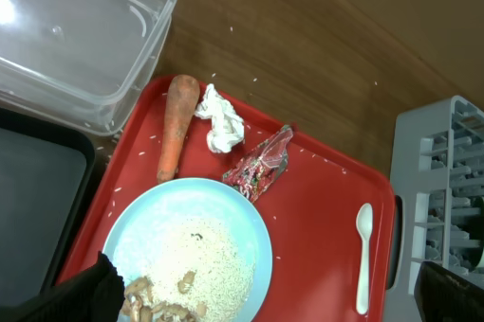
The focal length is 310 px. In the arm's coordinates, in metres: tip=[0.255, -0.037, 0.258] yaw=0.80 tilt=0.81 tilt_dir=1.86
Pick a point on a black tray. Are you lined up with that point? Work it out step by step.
Black tray: pixel (28, 155)
Where the gripper would land if it went straight down: (152, 251)
Offset right in the picture ~ -0.122 m
Offset up in the picture ~ 0.089 m
Picture right, in the arm's axes = (cos(yaw), sin(yaw)) = (cos(0.80), sin(0.80)) = (0.697, 0.717)
Picture up, in the arm's axes = (-sin(yaw), cos(yaw)) = (-0.717, 0.697)
Move = offset right * picture right + offset up * picture up = -0.122 * (0.697, 0.717) + 0.089 * (-0.717, 0.697) = (-0.149, -0.025) m
Target = tip + move = (0.255, -0.037) + (-0.149, -0.025) = (0.106, -0.062) m
Length of the move = sqrt((-0.149)**2 + (-0.025)**2) = 0.151 m
Lined up (within 0.02 m)? 0.151 >= 0.02, so no
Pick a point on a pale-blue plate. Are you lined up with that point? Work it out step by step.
Pale-blue plate: pixel (194, 197)
Where the gripper would land if it went straight down: (152, 251)
Offset right in the picture ~ 0.040 m
Offset up in the picture ~ 0.060 m
Picture right, in the arm's axes = (cos(yaw), sin(yaw)) = (cos(0.80), sin(0.80)) = (0.697, 0.717)
Picture up, in the arm's axes = (-sin(yaw), cos(yaw)) = (-0.717, 0.697)
Move = offset right * picture right + offset up * picture up = 0.040 * (0.697, 0.717) + 0.060 * (-0.717, 0.697) = (-0.015, 0.070) m
Target = tip + move = (0.255, -0.037) + (-0.015, 0.070) = (0.240, 0.033) m
Length of the move = sqrt((-0.015)**2 + 0.070**2) = 0.072 m
Lined up (within 0.02 m)? 0.072 >= 0.02, so no
